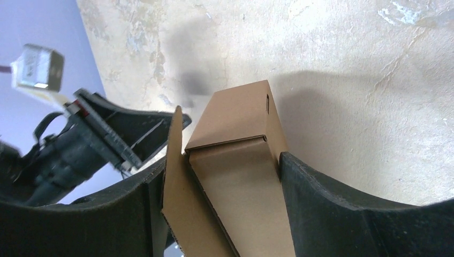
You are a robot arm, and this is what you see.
In the left-right direction, how far is the plain brown cardboard paper box seen at 237,144 from the fingers in centimeters? Return JSON. Count right as positive.
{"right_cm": 0.5}
Tell me how far into the scene the plain brown cardboard paper box seen at 237,144 sits, measured from the camera. Give it in centimeters. Return JSON.
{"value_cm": 12.9}
